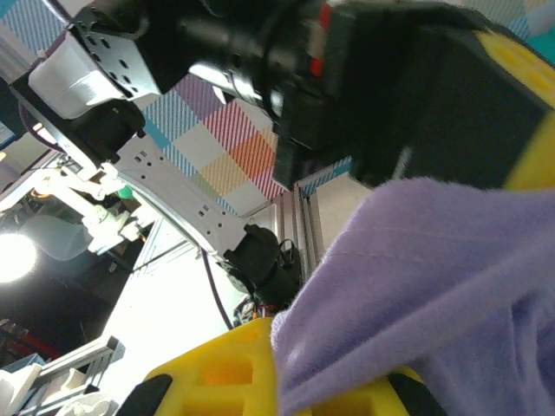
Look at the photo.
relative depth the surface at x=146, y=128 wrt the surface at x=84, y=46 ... 0.488m
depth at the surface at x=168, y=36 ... 0.190m
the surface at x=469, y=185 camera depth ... 0.106m
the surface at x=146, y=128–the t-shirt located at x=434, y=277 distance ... 0.738m
